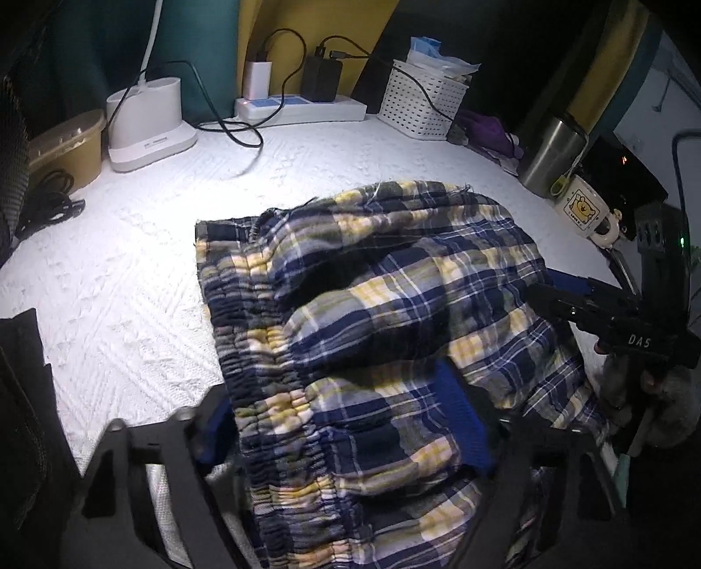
Is point (338, 137) or is point (375, 292) the farther one from the camera? Format: JSON
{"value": "point (338, 137)"}
Is point (377, 477) less than 20 cm out from the lens? Format: JSON
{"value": true}
If I'm looking through this camera, how far away is point (497, 395) (centimeters)? Format: JSON
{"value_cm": 10.9}
Say the depth of point (137, 285). Answer in centimeters. Format: JSON
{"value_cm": 12.3}
Estimate the distance from the camera to point (260, 207). Answer in centimeters. Format: JSON
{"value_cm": 18.7}
Tell me the distance from the viewpoint to point (536, 126). Answer in centimeters. Format: JSON
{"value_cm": 32.4}
distance from point (338, 137) to point (260, 207) (centimeters)? Format: JSON
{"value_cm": 18.0}
